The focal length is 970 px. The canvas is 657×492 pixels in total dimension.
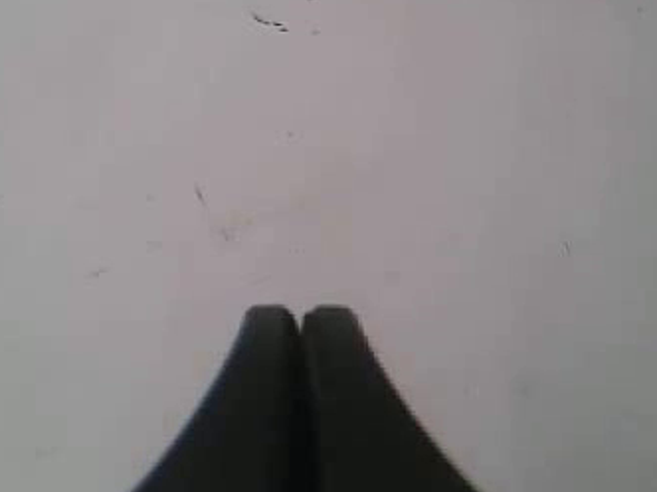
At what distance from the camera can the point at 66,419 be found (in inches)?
9.26

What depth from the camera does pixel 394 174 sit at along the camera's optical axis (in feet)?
0.868

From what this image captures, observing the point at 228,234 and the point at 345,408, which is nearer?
the point at 345,408

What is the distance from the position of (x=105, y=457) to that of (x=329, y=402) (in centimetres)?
14.8

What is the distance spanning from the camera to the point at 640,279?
0.788 ft

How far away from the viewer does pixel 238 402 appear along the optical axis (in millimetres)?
94

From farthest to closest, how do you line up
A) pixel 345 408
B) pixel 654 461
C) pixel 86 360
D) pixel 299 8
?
pixel 299 8
pixel 86 360
pixel 654 461
pixel 345 408

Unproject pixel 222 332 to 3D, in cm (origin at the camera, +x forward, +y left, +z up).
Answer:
(24.4, 2.6, -2.1)

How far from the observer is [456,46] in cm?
29.0

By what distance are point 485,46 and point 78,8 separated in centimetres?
13.6

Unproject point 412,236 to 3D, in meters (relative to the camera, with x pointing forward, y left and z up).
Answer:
(0.253, -0.022, 0.003)

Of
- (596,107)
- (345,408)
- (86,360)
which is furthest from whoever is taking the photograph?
(596,107)

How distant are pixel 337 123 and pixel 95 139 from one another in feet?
0.235

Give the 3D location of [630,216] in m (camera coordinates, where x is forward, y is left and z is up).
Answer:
(0.250, -0.076, 0.008)

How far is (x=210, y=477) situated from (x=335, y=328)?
33 millimetres

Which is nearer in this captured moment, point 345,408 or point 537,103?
point 345,408

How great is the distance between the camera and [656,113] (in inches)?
10.54

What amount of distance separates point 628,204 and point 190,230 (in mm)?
113

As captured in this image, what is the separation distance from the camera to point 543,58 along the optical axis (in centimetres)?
28.3

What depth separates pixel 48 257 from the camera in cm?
26.1

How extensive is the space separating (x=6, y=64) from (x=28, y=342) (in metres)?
0.105

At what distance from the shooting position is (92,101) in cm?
29.3

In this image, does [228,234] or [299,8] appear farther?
[299,8]
